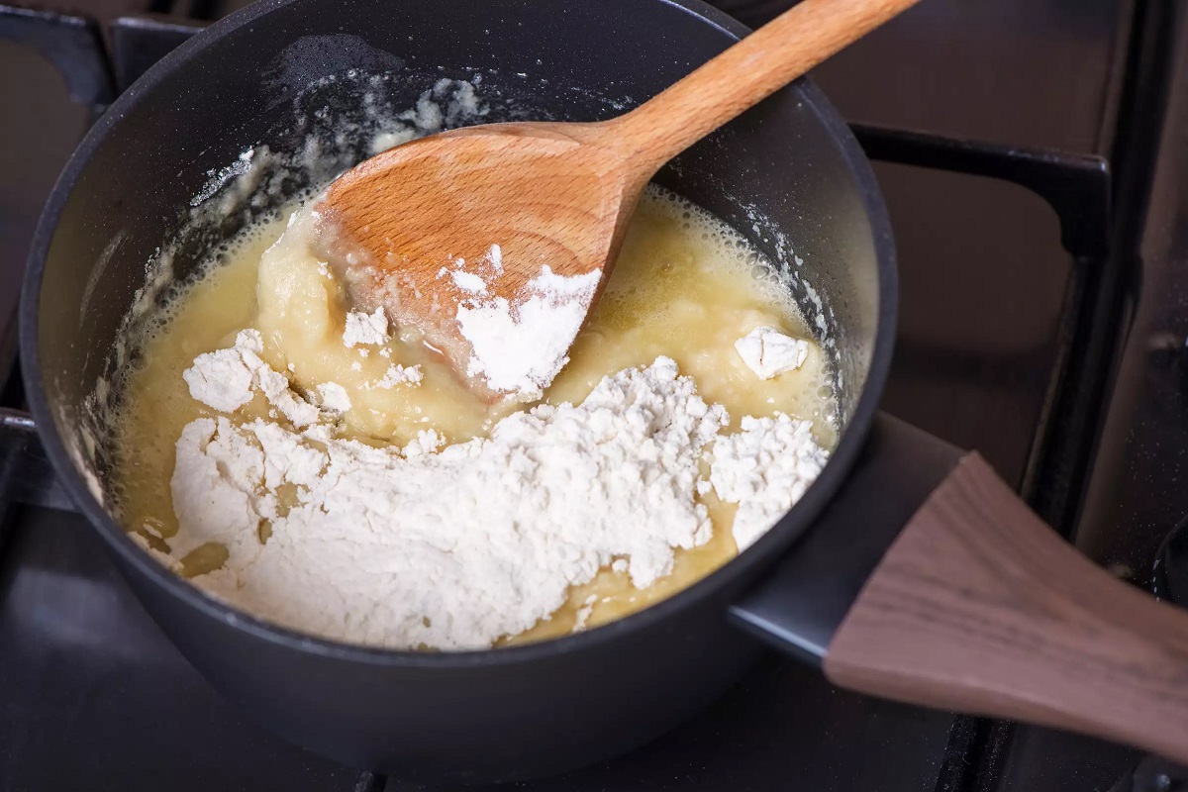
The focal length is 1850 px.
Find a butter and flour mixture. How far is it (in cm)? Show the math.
Location: (447, 474)
Endpoints: (121, 468), (828, 415)
Apparent size = sqrt((828 - 121)^2 + (468 - 415)^2) = 709 px
Physical size: about 14.1 cm
Distance = focal length * physical size / apparent size = 1850 * 14.1 / 709 = 36.8 cm
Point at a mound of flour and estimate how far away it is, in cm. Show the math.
Location: (465, 508)
Endpoints: (171, 542), (822, 460)
Apparent size = sqrt((822 - 171)^2 + (542 - 460)^2) = 656 px
Physical size: about 12.6 cm
Distance = focal length * physical size / apparent size = 1850 * 12.6 / 656 = 35.5 cm
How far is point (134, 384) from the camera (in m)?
0.393
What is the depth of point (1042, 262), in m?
0.417
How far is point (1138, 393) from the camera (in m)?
0.393
